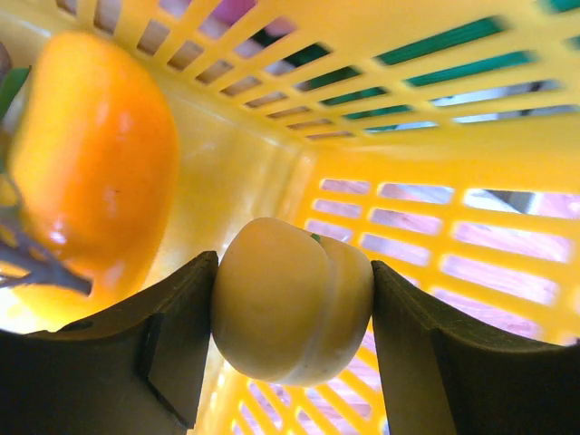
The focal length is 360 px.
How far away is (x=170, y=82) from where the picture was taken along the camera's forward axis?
0.186 metres

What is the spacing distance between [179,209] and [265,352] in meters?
0.122

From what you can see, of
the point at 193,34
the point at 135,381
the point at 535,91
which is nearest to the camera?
the point at 135,381

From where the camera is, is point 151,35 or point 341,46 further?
point 151,35

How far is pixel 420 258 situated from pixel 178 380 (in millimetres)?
115

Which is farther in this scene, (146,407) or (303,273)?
(303,273)

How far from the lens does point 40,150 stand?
0.409 ft

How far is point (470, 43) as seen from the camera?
9.3cm

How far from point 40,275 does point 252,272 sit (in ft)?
0.248

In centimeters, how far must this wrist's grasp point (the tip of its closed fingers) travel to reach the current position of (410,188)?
7.2

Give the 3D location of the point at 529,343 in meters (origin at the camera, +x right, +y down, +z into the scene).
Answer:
(0.044, 0.023, 0.066)

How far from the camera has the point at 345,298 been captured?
115 millimetres

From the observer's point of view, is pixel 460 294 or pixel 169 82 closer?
pixel 460 294

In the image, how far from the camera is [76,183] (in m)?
0.127

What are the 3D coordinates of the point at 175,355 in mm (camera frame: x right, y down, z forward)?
(-33, 37, 95)

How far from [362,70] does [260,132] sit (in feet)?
0.351

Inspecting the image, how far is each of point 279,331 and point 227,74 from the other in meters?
0.118

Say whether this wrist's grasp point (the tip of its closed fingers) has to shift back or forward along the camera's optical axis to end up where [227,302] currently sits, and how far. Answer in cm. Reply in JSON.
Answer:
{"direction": "back", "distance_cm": 3.5}

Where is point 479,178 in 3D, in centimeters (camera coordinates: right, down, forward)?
(7.7, -1.8, 14.7)

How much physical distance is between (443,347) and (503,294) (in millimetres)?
74

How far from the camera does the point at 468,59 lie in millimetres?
99

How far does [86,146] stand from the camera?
0.419 ft

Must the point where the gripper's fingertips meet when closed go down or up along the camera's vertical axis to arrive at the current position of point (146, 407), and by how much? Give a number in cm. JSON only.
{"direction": "down", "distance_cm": 2.3}

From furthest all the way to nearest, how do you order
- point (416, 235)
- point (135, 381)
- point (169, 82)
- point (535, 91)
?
point (169, 82) > point (416, 235) > point (535, 91) > point (135, 381)

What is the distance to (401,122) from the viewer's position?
0.513 ft

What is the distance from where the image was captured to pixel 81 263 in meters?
0.132

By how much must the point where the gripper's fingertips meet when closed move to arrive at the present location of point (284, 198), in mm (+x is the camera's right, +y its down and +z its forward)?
(-7, -33, 88)
